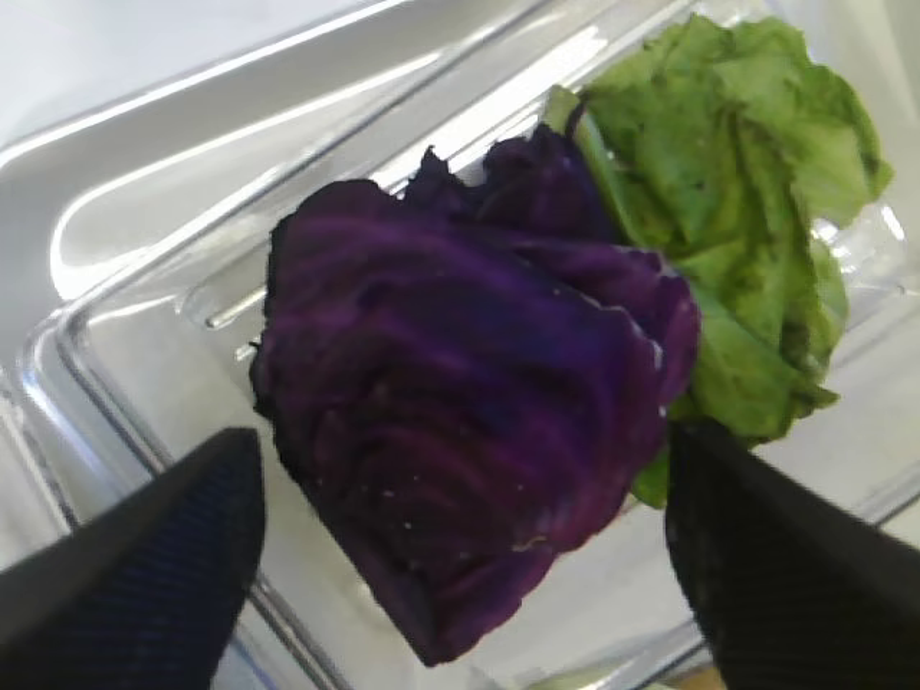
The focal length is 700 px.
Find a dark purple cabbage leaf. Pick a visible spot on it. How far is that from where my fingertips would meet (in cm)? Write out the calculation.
Where the fingertips would meet: at (467, 474), depth ≈ 12.1 cm
Dark purple cabbage leaf: at (467, 377), depth ≈ 15.0 cm
Forward = object depth − fingertip depth = 15.0 − 12.1 = 2.9 cm
Right of the fingertips ≈ 0.0 cm
Down from the fingertips ≈ -1.4 cm
Total distance = √(forward² + right² + down²) = √(2.9² + 0.0² + (-1.4)²) = 3.2 cm
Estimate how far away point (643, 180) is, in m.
0.179
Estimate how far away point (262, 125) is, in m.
0.178
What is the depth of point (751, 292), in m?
0.174
